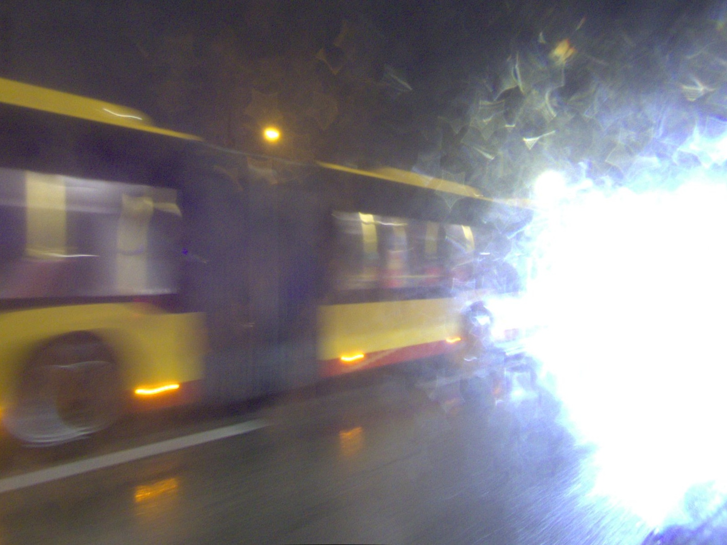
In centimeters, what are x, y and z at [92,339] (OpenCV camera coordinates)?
(-244, 58, 393)

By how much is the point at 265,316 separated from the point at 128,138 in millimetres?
2130

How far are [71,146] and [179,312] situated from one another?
63.6 inches

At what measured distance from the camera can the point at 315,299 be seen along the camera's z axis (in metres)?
5.29

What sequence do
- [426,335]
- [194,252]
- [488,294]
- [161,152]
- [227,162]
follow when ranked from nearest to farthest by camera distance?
[161,152] < [194,252] < [227,162] < [426,335] < [488,294]

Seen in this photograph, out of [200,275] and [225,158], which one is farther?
[225,158]

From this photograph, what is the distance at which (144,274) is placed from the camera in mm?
3939

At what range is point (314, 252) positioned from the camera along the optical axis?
211 inches

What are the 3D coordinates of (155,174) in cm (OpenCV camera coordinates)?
(-187, -85, 395)

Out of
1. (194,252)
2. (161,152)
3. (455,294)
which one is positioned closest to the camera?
(161,152)

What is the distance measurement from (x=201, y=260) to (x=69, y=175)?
51.5 inches

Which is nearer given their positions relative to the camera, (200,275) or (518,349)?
(200,275)

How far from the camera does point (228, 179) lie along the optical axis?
14.9 feet

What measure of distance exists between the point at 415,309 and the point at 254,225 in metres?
2.82

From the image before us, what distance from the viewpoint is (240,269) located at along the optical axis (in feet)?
15.2

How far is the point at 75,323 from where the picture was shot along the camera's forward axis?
3558 millimetres

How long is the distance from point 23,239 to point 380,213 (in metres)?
3.98

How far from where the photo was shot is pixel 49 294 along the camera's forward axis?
3439 mm

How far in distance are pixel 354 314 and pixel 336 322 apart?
30cm

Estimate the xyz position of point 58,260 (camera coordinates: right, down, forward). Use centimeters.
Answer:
(-243, -9, 345)

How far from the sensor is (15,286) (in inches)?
130

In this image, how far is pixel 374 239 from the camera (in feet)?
27.4

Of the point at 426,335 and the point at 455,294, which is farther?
the point at 455,294
